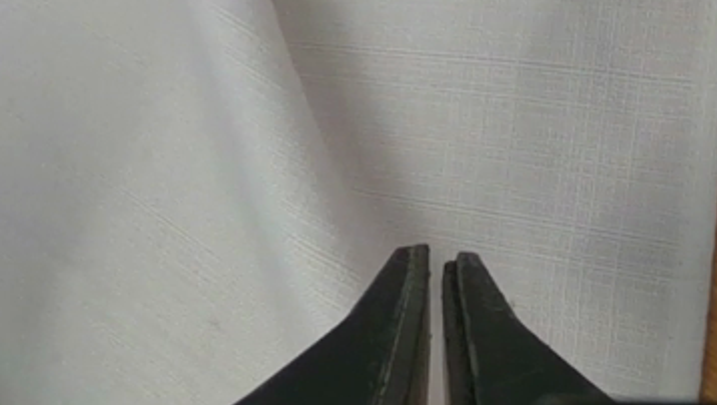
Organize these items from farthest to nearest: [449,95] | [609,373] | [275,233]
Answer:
[275,233], [449,95], [609,373]

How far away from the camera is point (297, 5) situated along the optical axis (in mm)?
243

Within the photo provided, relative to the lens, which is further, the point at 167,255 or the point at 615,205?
the point at 167,255

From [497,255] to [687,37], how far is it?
7.0cm

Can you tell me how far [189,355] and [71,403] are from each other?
0.152ft

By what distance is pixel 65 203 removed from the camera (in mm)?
278

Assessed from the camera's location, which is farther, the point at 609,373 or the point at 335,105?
the point at 335,105

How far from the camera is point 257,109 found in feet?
0.812

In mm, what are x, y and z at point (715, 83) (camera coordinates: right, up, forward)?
(83, 28, 192)

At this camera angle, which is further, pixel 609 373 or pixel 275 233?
pixel 275 233

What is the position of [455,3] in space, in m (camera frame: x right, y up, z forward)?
(0.026, 0.052, 0.222)

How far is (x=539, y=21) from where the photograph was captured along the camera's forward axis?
21.1cm

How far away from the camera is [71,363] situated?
0.274 m

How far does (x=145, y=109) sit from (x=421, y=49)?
9.1 cm

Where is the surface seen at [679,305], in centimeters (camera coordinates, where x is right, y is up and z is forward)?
(7.5, -2.4, 19.4)

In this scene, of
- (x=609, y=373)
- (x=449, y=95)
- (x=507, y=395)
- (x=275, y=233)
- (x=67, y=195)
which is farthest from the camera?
(x=67, y=195)

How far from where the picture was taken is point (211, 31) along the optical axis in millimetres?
256

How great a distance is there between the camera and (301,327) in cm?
23.9

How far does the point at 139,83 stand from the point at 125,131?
0.015m

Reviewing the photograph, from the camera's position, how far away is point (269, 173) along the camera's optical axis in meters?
0.245

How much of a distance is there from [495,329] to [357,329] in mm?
17

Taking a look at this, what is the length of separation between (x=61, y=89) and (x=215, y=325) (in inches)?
3.68

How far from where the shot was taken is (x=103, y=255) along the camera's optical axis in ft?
0.887
